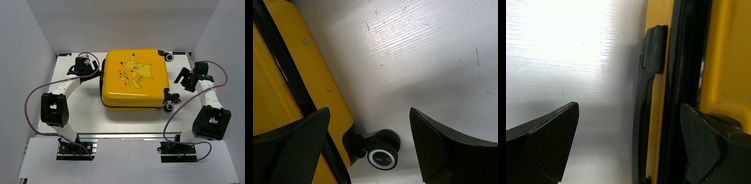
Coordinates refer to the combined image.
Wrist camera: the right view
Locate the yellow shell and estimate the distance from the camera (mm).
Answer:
(741, 42), 125 mm

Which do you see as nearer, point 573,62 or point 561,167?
point 561,167

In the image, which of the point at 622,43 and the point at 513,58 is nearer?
the point at 513,58

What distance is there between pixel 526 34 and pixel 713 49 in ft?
0.662

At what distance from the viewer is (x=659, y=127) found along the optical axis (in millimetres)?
170

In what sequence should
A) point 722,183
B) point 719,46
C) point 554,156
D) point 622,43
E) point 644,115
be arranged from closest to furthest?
1. point 722,183
2. point 554,156
3. point 719,46
4. point 644,115
5. point 622,43

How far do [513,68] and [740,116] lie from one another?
0.234m

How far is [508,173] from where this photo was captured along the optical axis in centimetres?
7.2

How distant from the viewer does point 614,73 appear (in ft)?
0.848

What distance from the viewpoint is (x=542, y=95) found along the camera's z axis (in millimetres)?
232

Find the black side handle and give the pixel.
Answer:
(650,56)

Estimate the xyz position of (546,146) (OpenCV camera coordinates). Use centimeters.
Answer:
(-4.4, 2.9, 10.1)

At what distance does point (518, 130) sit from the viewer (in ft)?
0.300

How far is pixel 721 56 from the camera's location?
13.4cm

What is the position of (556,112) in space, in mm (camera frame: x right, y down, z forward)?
(-47, 13, 121)

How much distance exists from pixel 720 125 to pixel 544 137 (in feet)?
0.303

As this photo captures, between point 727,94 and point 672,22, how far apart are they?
0.076m

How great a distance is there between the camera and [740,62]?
125 millimetres

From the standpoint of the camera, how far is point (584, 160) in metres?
0.263
